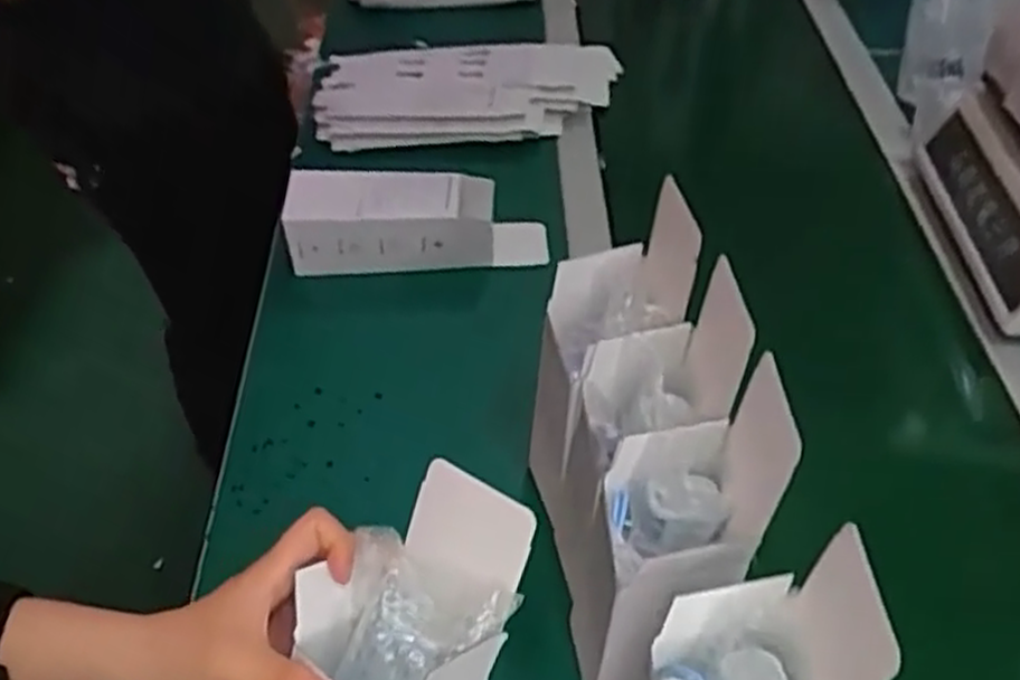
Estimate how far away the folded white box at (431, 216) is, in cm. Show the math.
Edge pixels: (281, 225), (543, 225)
True size ~ 25.2 cm
Size in the image = 543 - 281 = 262 px
Focal length ~ 890 px
Distance from the camera = focal length * true size / size in the image = 890 * 25.2 / 262 = 85.6 cm
